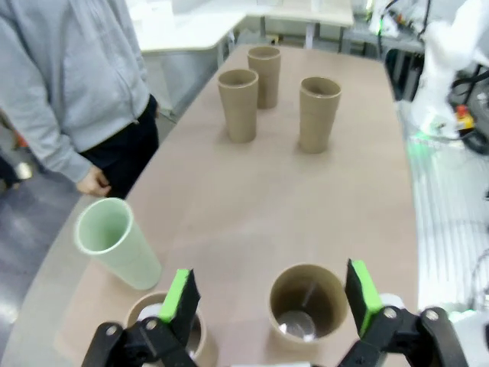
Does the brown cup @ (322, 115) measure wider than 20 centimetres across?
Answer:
No.
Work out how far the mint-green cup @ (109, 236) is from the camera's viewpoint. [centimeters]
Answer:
38.2 centimetres.
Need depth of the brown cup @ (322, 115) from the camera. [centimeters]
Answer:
52.1 centimetres.
